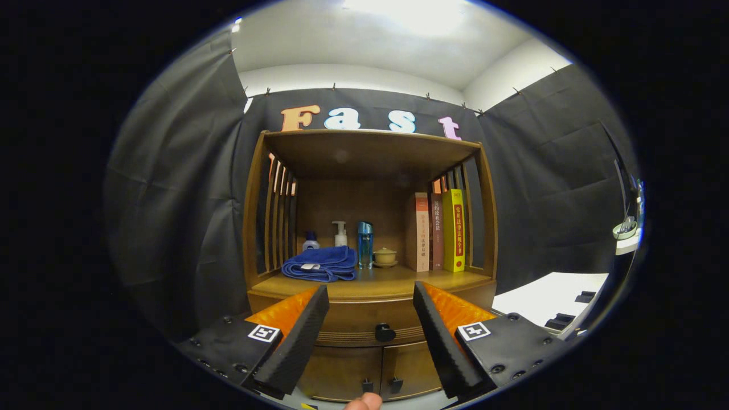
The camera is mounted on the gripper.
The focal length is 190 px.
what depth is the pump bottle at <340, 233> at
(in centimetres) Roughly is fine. About 71 cm.
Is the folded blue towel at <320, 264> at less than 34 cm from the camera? No.
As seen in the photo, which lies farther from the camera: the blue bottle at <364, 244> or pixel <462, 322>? The blue bottle at <364, 244>.
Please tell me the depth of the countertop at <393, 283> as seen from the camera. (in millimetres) About 444 mm.
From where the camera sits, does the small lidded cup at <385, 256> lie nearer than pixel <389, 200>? Yes.
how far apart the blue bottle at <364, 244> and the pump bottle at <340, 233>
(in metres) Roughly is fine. About 0.11 m.
